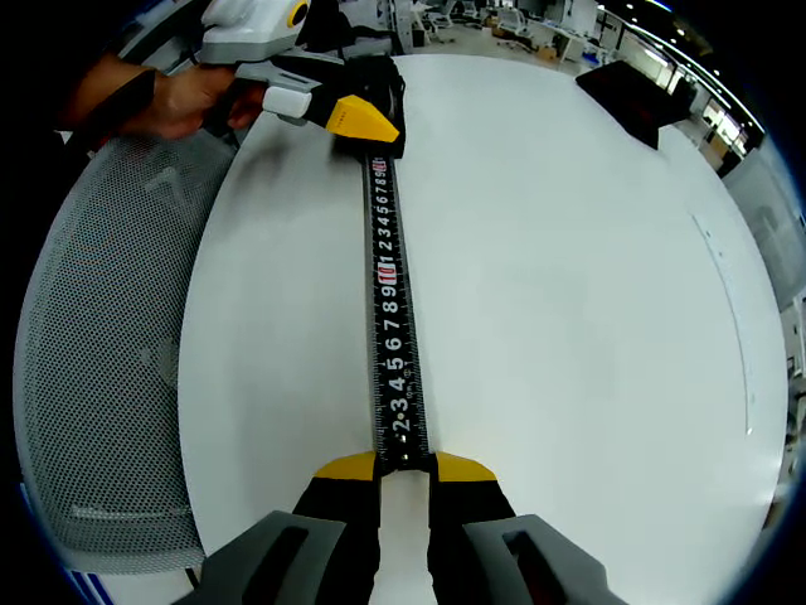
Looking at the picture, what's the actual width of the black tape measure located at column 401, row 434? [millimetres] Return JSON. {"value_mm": 21}
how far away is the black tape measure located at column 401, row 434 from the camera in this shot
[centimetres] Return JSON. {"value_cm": 10.7}
